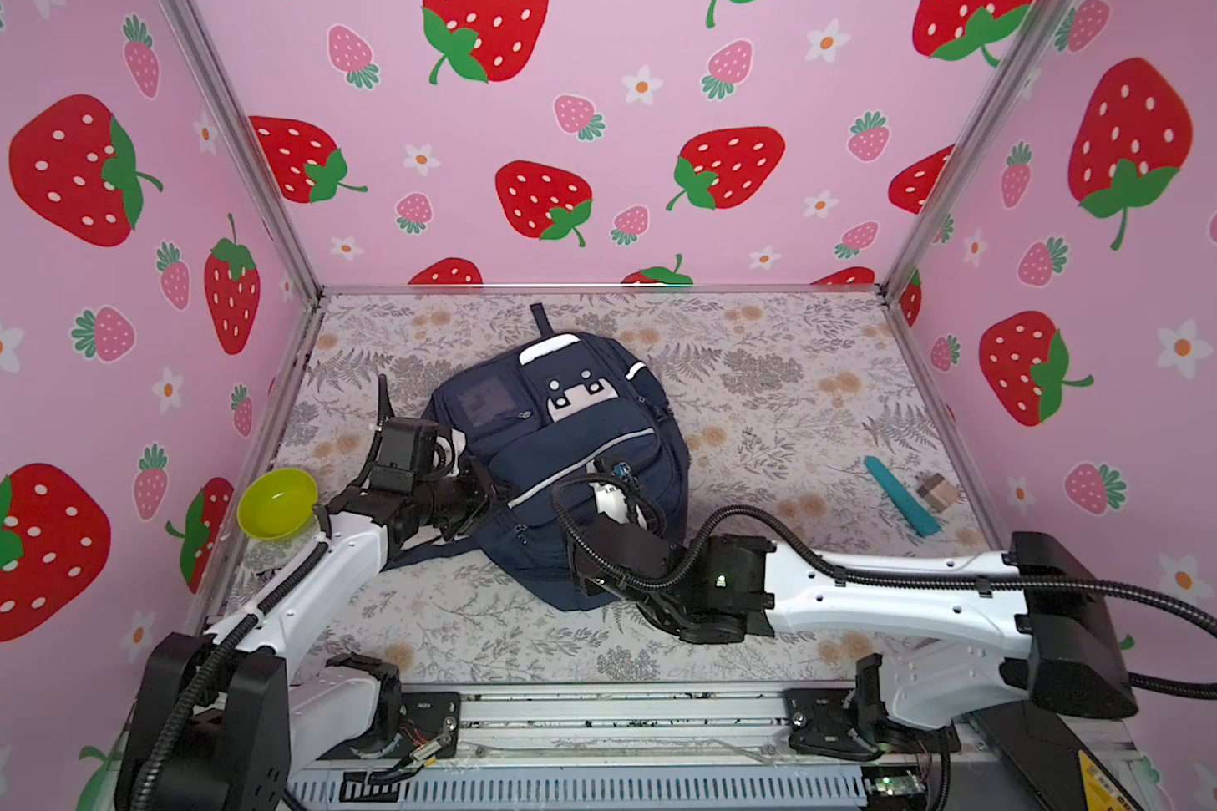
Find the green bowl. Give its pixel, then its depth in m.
(271, 503), 0.921 m
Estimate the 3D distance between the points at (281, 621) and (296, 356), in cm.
82.7
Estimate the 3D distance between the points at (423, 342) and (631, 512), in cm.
65.1
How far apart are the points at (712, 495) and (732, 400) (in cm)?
19.2
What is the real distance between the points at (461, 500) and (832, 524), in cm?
56.7
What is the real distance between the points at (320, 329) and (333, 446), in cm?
27.6
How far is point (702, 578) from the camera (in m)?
0.531
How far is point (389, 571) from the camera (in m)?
0.883
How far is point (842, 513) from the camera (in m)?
0.940
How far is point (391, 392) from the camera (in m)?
1.084
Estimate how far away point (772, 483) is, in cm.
97.2
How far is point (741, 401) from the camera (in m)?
1.073
